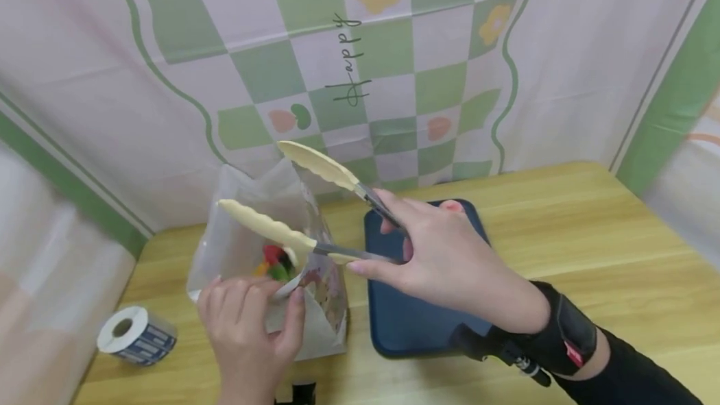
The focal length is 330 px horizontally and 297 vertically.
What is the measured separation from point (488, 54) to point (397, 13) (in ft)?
0.585

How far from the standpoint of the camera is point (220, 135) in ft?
1.800

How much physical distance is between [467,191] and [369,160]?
0.227 m

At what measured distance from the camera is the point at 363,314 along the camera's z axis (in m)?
0.529

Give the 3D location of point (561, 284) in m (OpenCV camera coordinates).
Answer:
(0.324, 0.146, 0.531)

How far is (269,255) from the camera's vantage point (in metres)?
0.454

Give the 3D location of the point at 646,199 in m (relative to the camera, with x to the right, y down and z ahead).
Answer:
(0.533, -0.006, 0.600)

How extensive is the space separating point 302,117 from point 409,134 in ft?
0.641

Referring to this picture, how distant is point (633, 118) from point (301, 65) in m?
0.585

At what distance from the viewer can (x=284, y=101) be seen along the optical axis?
50.7cm

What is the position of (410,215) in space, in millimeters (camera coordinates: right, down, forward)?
(43, 12, 278)

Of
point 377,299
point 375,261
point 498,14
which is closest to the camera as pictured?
point 375,261

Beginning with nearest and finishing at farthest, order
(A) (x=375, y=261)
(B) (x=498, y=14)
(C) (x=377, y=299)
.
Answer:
(A) (x=375, y=261) → (B) (x=498, y=14) → (C) (x=377, y=299)

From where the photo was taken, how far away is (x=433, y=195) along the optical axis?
0.697 metres

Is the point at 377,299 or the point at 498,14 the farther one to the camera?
the point at 377,299

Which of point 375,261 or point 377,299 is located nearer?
point 375,261

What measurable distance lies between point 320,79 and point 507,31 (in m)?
0.297

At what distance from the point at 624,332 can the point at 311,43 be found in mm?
618

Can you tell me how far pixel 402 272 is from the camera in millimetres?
263

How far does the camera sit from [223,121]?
52.4 centimetres

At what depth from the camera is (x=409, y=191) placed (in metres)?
0.714

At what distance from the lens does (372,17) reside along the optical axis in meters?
0.413
